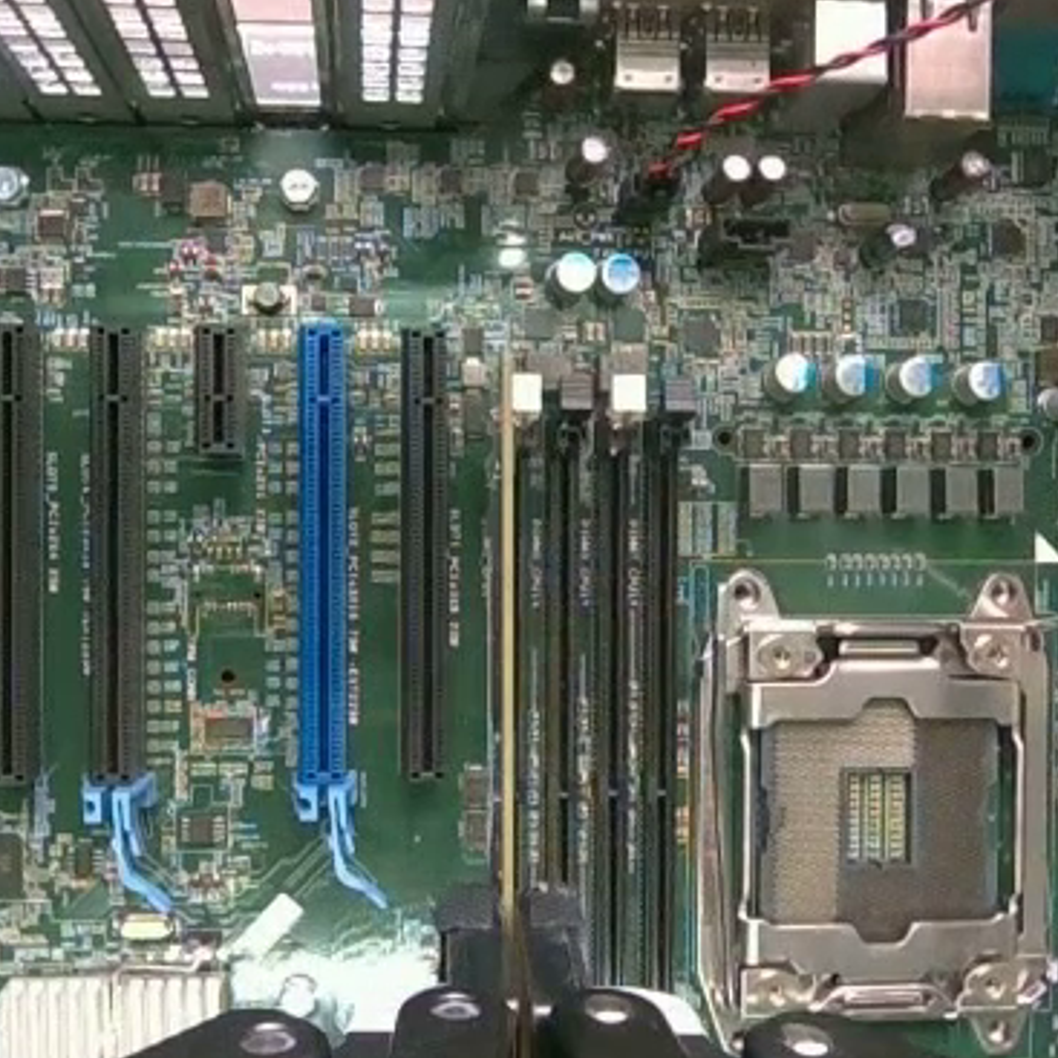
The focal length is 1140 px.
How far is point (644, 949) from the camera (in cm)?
23.3
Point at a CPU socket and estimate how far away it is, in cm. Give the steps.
Position in the image: (872, 753)
Edge pixels: (696, 812), (1047, 812)
Apparent span = 1047 - 696 = 351 px
Actual span ≈ 7.6 cm
Depth = focal length × actual span / apparent span = 1140 × 7.6 / 351 = 24.7 cm
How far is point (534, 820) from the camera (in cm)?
23.2
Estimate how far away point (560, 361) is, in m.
0.231
